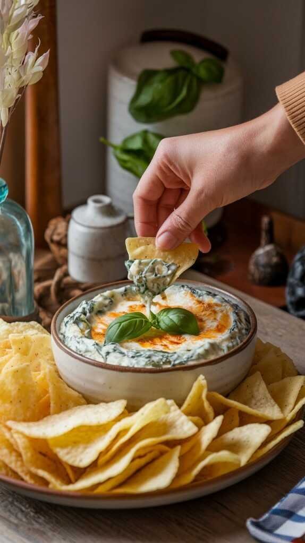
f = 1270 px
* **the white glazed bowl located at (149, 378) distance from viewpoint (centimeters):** 101.4
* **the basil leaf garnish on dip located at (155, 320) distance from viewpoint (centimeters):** 107.8
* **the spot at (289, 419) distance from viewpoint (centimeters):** 104.0
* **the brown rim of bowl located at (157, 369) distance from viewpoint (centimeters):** 101.0
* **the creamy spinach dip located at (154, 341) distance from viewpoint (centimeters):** 105.9
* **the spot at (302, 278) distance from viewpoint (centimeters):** 142.5
